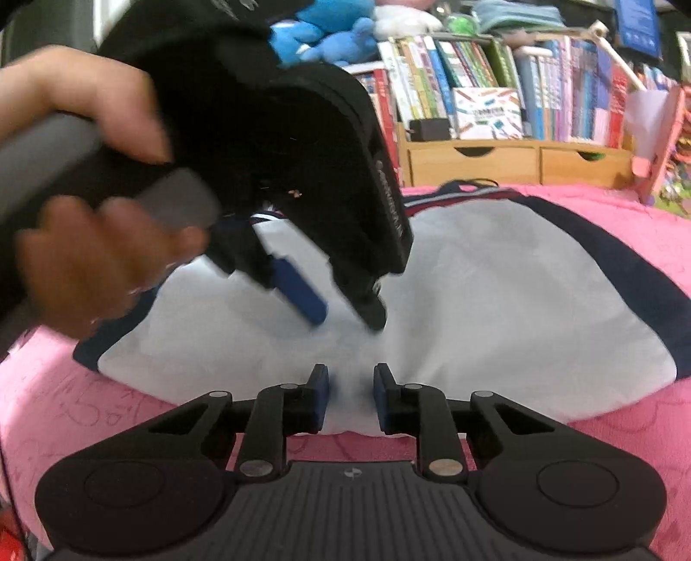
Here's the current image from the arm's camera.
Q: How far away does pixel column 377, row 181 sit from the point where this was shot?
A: 8.8 centimeters.
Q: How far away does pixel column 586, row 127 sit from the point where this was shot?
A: 43.1 centimeters.
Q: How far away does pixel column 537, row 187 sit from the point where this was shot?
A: 45.5 centimeters.
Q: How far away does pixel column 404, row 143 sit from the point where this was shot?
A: 48.1 centimeters.
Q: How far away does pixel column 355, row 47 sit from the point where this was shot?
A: 43.2 centimeters.
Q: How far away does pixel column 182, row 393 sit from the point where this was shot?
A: 16.9 centimeters.
